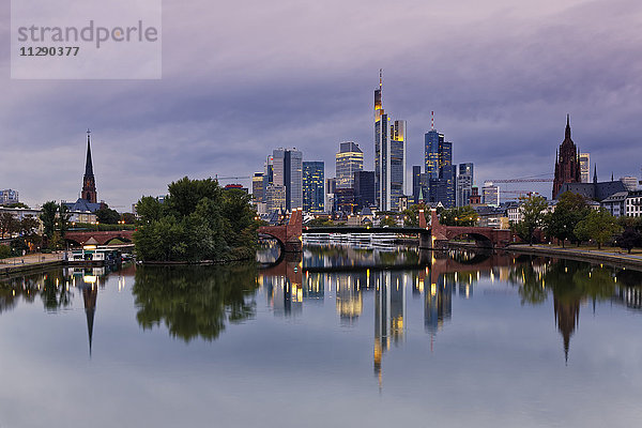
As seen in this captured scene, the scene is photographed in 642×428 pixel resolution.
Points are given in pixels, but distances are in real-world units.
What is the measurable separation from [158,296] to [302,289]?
47.6 ft

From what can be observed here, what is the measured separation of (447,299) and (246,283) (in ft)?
70.4

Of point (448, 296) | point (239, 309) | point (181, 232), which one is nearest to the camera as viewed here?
point (239, 309)

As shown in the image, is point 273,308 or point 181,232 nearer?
point 273,308

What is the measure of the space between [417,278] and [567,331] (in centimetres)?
3102

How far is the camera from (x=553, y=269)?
2958 inches

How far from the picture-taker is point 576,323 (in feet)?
123

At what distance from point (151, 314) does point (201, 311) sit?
368 centimetres

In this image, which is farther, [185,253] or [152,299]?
[185,253]

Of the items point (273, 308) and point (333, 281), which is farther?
point (333, 281)

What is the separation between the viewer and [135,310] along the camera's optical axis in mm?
41406

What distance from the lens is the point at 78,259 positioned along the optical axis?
7831 cm

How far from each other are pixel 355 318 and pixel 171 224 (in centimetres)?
4181

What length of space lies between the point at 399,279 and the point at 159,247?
108 ft

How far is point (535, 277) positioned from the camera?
216ft

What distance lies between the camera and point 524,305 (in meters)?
45.6

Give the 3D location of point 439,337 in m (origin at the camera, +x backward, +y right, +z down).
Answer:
(-32.84, 7.24, 7.57)

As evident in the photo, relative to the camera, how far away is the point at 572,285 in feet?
188

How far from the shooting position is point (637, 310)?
4191 cm

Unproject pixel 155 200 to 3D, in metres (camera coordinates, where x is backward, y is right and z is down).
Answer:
(-78.50, -24.20, -1.96)

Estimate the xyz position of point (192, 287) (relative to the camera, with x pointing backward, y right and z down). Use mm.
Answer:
(-53375, -12832, 7294)

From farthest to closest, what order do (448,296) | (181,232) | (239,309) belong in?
(181,232), (448,296), (239,309)

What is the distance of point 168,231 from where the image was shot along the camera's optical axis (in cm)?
7206
